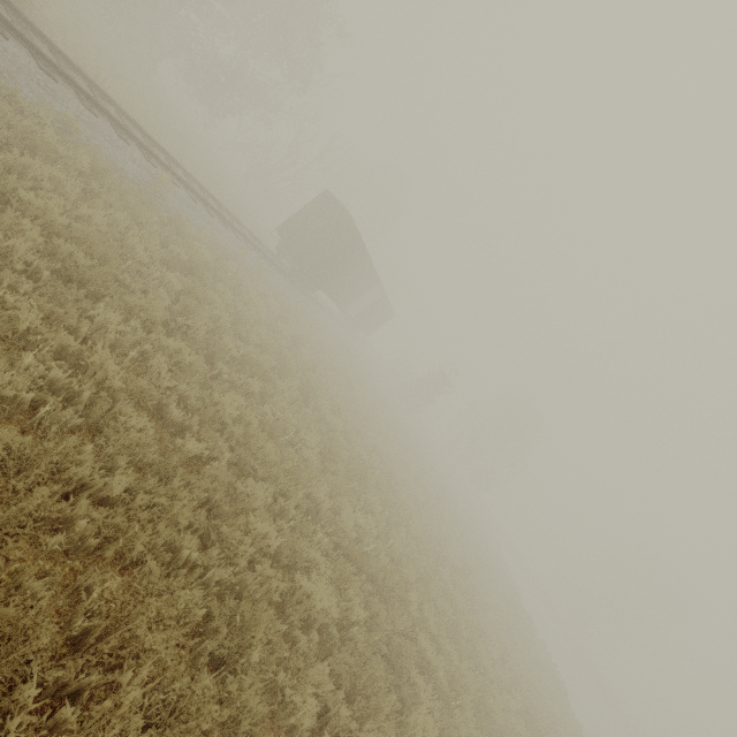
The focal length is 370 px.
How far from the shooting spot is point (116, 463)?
4105 millimetres

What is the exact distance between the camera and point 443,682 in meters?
7.49

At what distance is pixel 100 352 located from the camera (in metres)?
4.45

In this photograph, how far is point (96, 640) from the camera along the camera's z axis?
305cm

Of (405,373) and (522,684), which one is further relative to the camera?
(405,373)

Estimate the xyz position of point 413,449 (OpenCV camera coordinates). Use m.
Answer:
(3.11, 5.56, 25.23)

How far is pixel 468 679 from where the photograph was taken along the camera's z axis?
8156 mm

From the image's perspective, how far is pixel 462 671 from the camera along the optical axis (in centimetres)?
836

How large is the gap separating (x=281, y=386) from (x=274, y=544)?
5881mm

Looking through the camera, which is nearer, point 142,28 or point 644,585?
point 142,28

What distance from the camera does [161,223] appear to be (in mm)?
10484

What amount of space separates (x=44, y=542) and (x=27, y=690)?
927mm

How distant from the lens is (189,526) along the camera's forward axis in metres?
4.75

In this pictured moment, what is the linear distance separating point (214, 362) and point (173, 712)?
568 cm

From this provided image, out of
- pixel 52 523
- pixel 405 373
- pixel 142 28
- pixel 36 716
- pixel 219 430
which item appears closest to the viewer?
pixel 36 716

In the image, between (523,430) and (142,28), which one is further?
(523,430)

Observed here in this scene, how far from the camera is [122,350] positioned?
17.9ft

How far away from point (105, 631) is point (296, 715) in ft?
7.44

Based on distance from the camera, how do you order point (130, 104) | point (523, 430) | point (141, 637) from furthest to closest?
point (523, 430)
point (130, 104)
point (141, 637)
